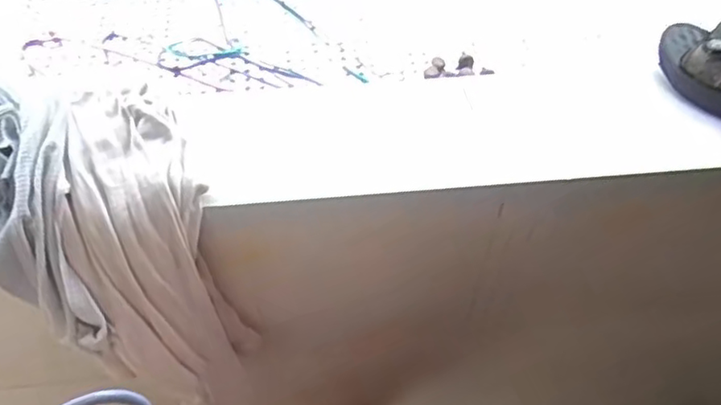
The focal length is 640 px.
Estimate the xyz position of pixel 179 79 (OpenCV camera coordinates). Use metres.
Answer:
(-0.225, -0.153, 0.786)

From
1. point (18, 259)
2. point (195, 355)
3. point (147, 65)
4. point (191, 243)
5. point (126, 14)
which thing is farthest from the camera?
point (126, 14)

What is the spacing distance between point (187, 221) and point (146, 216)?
0.028 meters

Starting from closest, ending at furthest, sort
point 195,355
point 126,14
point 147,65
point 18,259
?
point 18,259 < point 195,355 < point 147,65 < point 126,14

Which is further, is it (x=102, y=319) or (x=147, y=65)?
(x=147, y=65)

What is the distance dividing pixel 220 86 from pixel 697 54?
20.30 inches

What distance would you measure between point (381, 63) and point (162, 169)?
0.450 m

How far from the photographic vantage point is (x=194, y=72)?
79.4cm

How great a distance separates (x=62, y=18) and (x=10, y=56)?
0.343 ft

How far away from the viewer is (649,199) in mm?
814

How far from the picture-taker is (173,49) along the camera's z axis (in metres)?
0.821

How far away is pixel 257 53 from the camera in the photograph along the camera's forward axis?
32.32 inches

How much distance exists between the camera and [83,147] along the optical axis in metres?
0.434

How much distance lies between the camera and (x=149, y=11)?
2.921ft

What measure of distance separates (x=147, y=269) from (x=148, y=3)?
0.598 m

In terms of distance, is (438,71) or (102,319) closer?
(102,319)

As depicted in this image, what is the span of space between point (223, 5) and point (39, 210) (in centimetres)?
56.1

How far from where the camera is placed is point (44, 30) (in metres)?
0.849

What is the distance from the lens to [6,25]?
0.852m

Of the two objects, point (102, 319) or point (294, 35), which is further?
point (294, 35)

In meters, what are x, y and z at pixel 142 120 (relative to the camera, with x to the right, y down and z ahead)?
(-0.156, -0.059, 0.451)

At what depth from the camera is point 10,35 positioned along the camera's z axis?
0.836 m

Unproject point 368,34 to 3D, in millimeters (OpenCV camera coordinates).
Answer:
(10, -227, 862)
